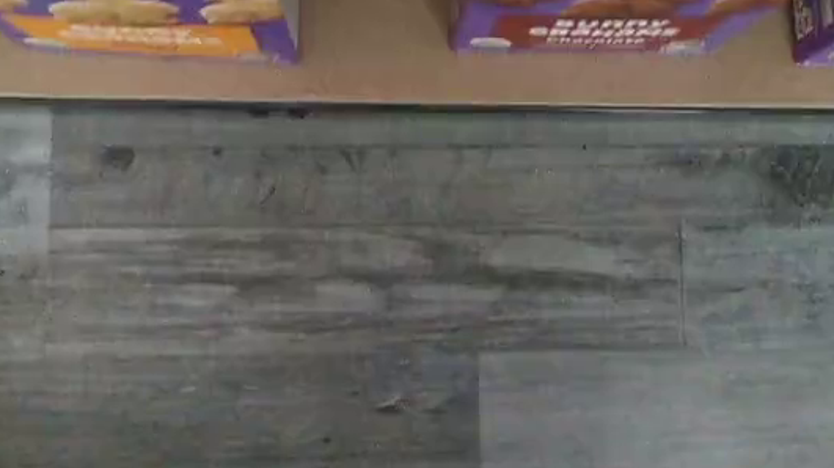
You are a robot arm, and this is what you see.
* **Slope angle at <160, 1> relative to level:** 89°
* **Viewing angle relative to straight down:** 3°
